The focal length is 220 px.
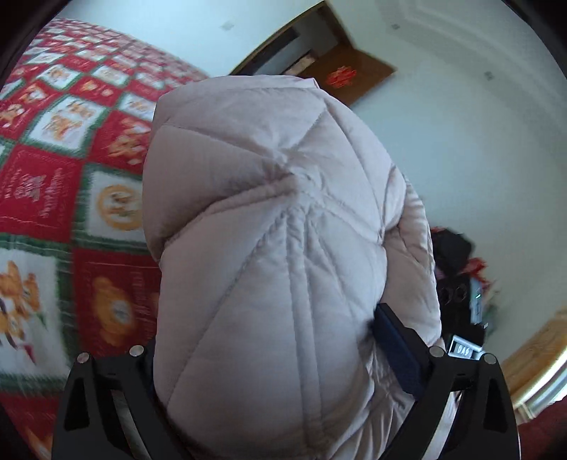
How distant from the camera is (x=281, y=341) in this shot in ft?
0.211

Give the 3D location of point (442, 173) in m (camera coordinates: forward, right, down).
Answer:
(1.394, 1.294, -0.567)

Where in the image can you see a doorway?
(312, 53)

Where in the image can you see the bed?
(67, 170)

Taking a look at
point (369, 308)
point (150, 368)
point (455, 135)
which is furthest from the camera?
point (455, 135)

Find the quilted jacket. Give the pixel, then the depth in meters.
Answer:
[269, 226], 0.077 meters

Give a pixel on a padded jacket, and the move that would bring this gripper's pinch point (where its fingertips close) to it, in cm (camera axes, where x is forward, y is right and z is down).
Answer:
[276, 255], offset (-5.6, -0.3, -3.0)

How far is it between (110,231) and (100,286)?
0.046 m

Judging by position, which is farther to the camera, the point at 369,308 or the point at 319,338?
the point at 369,308

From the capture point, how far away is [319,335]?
70 millimetres

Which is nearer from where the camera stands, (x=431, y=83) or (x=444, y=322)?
(x=444, y=322)

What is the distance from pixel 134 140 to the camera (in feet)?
0.656

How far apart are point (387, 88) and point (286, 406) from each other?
2545mm

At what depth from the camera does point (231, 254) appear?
0.235ft

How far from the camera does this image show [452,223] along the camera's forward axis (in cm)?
133.4

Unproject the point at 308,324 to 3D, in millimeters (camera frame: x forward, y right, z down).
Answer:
(69, 8, 28)

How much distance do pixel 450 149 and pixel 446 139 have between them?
0.335 ft

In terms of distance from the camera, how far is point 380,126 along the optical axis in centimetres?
172.4

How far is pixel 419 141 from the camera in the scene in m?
1.515

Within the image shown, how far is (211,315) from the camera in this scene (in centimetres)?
6.5

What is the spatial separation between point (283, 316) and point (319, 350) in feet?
0.059
